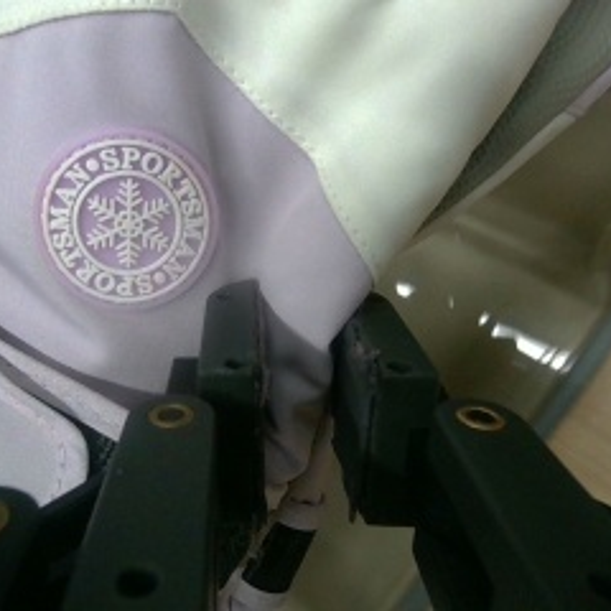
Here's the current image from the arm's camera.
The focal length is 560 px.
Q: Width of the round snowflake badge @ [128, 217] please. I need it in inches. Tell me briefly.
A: The real width of the round snowflake badge @ [128, 217] is roughly 1.0 in.
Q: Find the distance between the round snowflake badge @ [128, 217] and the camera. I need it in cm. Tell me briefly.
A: From the viewpoint of this photo, the round snowflake badge @ [128, 217] is 8.7 cm away.
